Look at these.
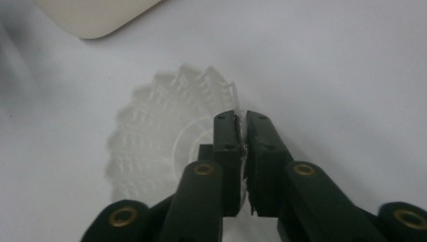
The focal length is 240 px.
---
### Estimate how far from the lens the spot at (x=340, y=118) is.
16.2 centimeters

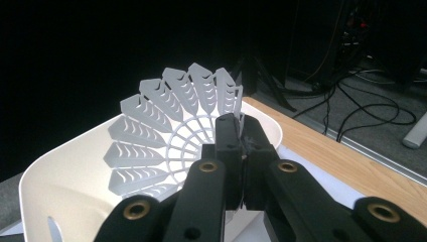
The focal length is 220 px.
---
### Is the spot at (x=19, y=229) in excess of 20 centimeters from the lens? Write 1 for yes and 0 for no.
1

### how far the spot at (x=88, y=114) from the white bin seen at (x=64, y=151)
101.5 centimeters

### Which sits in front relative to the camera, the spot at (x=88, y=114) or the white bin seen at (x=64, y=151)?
the white bin seen at (x=64, y=151)

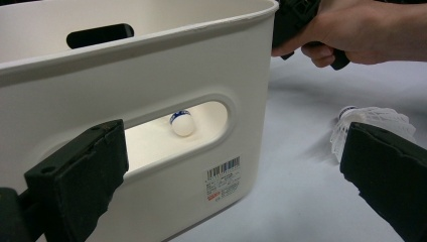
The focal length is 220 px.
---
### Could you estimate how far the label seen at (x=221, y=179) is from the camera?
15.6 centimeters

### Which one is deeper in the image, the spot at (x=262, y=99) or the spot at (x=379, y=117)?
the spot at (x=379, y=117)

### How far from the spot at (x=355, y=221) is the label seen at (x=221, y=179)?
11.2 centimeters

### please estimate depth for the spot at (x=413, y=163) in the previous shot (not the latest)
103.9 centimeters

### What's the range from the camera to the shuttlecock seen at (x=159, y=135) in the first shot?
17.3 centimeters

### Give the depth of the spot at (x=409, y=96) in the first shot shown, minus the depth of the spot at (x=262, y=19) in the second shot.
-112.9 centimeters

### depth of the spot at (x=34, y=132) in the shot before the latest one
104.9 centimeters

